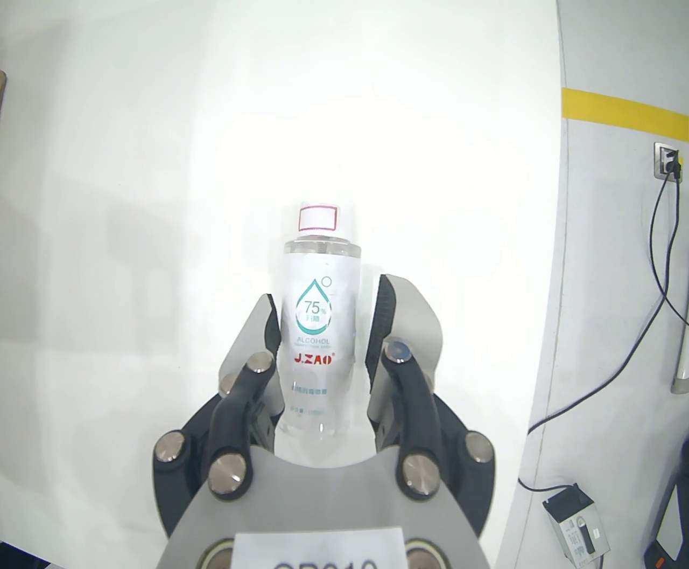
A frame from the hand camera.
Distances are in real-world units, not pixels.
Straight-line distance, the spot at 489,235 to the spot at 289,119? Don't use digits. sixteen centimetres
At what distance from the camera does the spot at 289,119 appear? Don't use digits. eighteen centimetres
The spot at 441,208 is how far from the spot at 243,396? Don't use digits. sixteen centimetres
